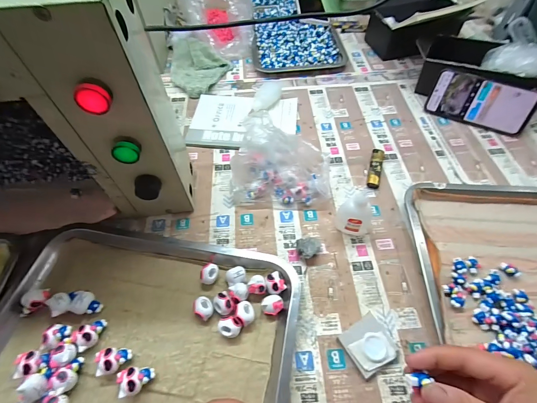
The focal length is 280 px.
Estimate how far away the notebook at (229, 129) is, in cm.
54.7
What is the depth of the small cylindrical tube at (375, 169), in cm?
47.3
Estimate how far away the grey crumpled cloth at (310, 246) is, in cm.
38.6
